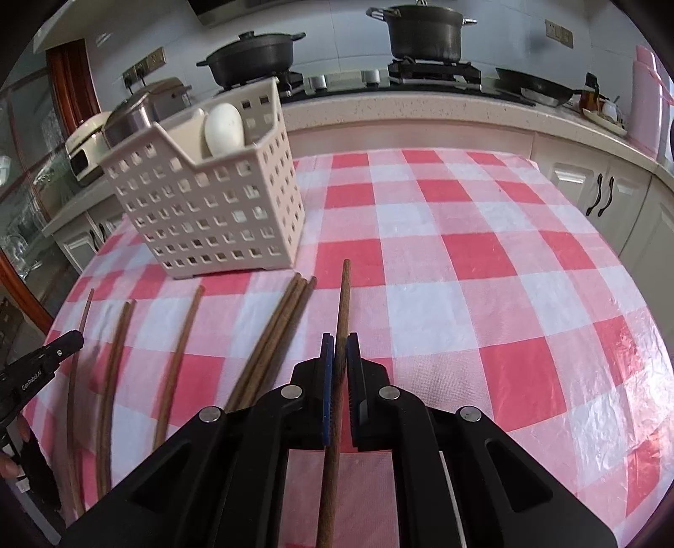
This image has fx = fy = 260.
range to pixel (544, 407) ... 11 cm
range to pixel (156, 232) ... 19 cm
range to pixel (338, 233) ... 24 cm
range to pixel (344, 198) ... 29 cm
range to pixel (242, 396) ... 14 cm
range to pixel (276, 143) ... 17 cm
